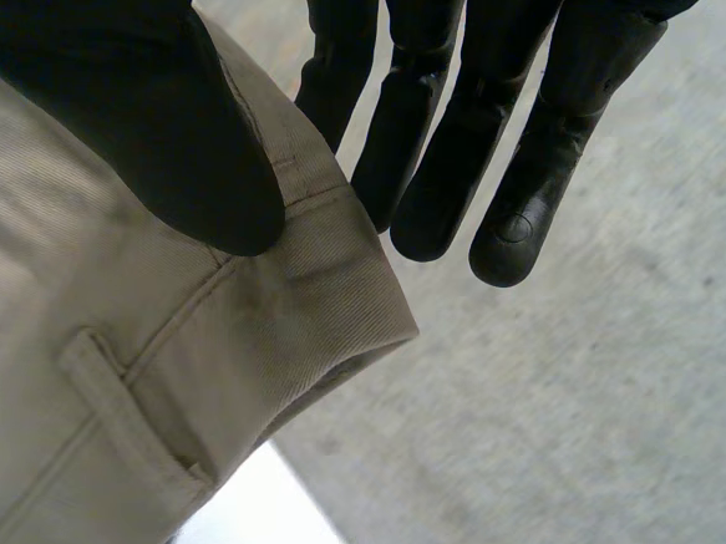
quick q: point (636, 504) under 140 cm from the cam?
Yep

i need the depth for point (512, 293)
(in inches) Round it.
26 in

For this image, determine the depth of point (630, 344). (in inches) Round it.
24 in

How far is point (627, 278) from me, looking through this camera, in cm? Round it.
63 cm

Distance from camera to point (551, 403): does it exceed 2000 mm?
Nope

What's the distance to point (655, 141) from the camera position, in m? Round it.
0.63 m

